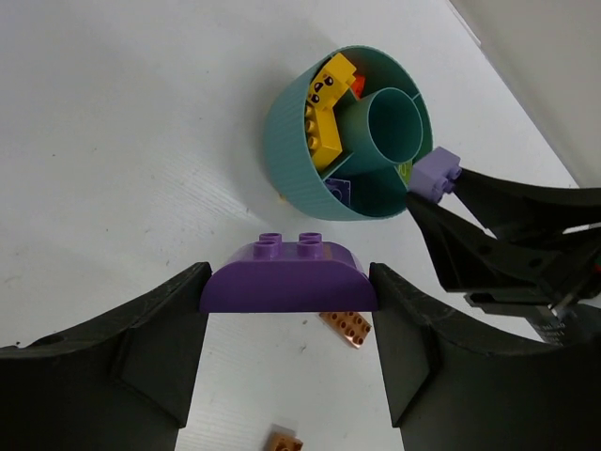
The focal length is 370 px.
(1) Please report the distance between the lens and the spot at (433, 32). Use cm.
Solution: In camera coordinates, the spot at (433, 32) has a depth of 50.4 centimetres.
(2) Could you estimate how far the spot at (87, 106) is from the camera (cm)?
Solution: In this image, the depth of the spot at (87, 106) is roughly 28.3 centimetres.
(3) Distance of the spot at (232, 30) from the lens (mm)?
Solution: The spot at (232, 30) appears at a camera distance of 347 millimetres.
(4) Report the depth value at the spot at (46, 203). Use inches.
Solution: Looking through the camera, the spot at (46, 203) is about 10.6 inches away.
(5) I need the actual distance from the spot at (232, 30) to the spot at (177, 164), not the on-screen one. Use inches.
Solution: A string stretched from the spot at (232, 30) to the spot at (177, 164) would measure 5.6 inches.
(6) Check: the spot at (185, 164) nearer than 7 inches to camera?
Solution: no
